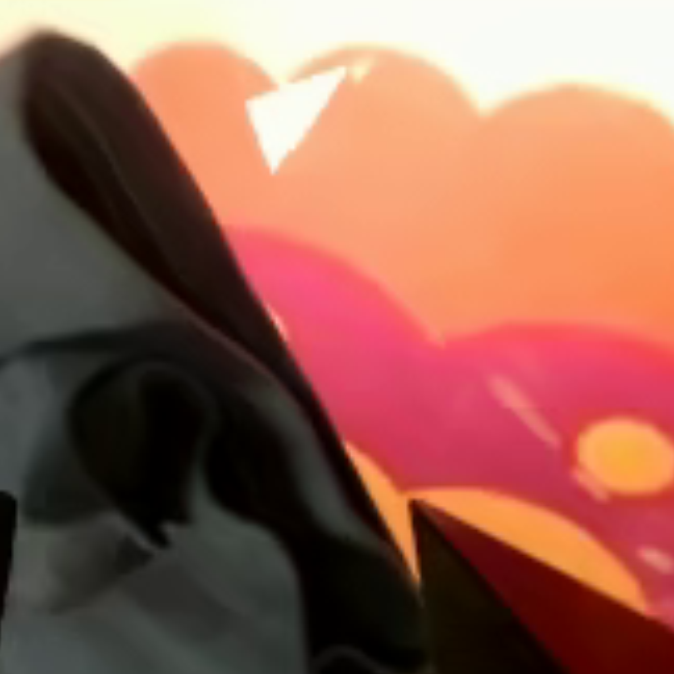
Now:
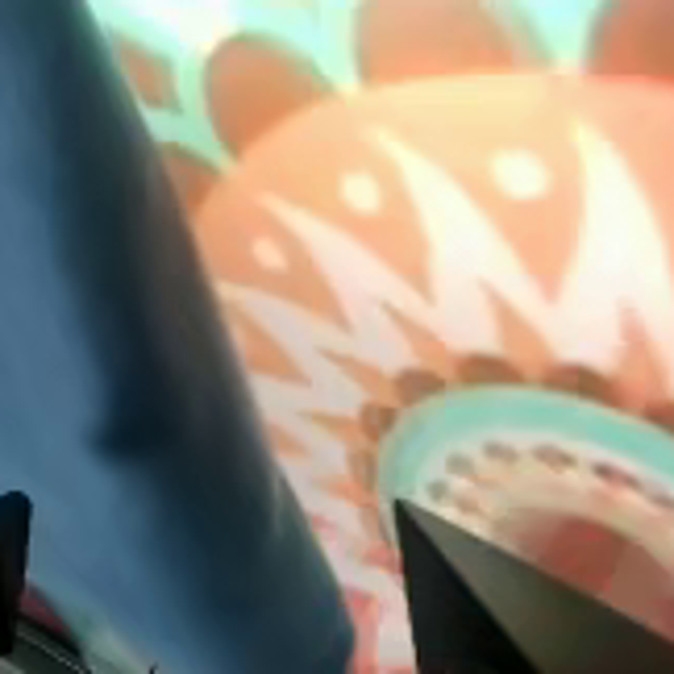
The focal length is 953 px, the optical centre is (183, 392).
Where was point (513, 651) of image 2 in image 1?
on the gripper
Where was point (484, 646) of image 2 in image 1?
on the gripper
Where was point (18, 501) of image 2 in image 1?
on the gripper
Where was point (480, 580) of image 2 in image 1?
on the gripper
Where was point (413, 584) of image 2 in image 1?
on the gripper
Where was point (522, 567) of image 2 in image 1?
on the gripper
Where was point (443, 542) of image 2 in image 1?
on the gripper
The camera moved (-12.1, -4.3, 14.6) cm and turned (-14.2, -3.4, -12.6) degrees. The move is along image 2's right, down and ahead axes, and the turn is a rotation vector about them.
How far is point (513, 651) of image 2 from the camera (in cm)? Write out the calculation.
Match in image 1: it moves with the camera, so can't triangulate
Estimated depth ≈ 11.9 cm
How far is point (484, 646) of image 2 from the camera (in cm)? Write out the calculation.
Match in image 1: it moves with the camera, so can't triangulate
Estimated depth ≈ 12.8 cm
